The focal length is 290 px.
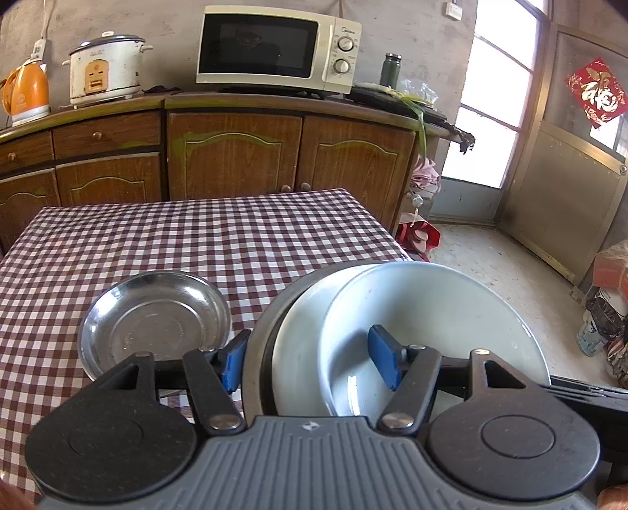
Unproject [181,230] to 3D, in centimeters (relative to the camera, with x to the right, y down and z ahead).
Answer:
(-25.8, -6.7, 52.7)

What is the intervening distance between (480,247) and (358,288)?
1.821 meters

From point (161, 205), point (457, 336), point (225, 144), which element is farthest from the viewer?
point (225, 144)

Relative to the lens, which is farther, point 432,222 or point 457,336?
point 432,222

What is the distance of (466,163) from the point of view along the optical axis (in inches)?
65.38

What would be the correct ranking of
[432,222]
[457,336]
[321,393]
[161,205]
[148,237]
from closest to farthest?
[321,393], [457,336], [148,237], [161,205], [432,222]

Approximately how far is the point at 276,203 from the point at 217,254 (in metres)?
0.247

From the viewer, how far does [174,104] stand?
1.936 ft

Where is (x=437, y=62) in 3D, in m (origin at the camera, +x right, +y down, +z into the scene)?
(0.611, -0.990, 1.073)

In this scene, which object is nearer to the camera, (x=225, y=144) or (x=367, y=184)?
(x=225, y=144)

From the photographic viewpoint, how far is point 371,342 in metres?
0.129

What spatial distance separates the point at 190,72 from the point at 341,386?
1226 millimetres

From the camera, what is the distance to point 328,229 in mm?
610

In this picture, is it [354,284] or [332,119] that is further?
[332,119]

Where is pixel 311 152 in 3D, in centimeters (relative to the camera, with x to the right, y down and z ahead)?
(-0.4, -31.4, 77.0)

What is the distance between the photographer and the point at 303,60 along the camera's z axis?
664 millimetres

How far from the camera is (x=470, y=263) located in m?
1.443

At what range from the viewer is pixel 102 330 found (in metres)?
0.303

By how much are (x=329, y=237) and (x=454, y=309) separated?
1.446 feet

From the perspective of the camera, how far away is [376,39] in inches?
38.27

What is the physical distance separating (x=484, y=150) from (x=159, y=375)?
2141 millimetres

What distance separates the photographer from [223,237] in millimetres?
532

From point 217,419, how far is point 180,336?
312 mm
